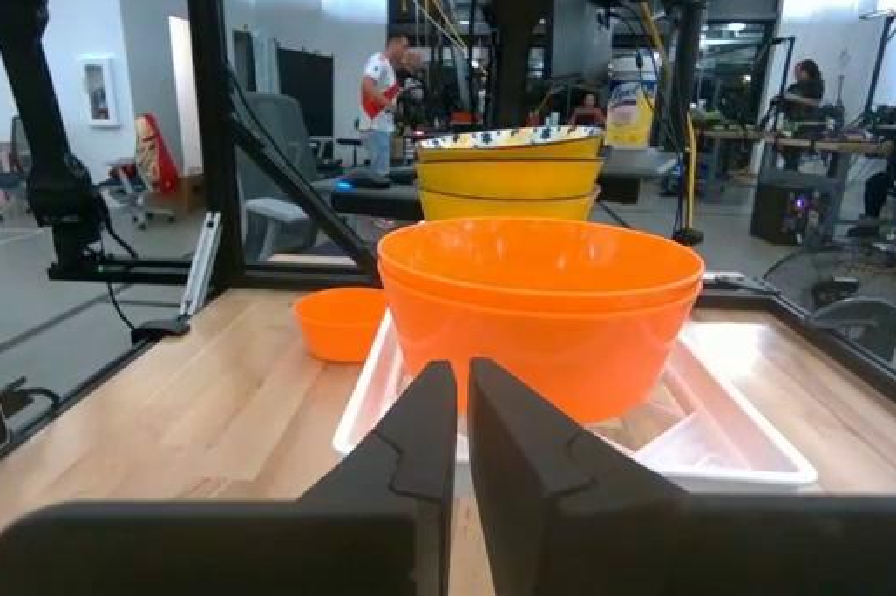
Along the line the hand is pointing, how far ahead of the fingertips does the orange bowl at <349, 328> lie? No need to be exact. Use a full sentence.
In the gripper's forward direction, the gap from the tips to the orange bowl at <349, 328> measures 0.41 m.
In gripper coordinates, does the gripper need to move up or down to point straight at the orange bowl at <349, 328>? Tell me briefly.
It's down.
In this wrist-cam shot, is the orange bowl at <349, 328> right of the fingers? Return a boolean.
false
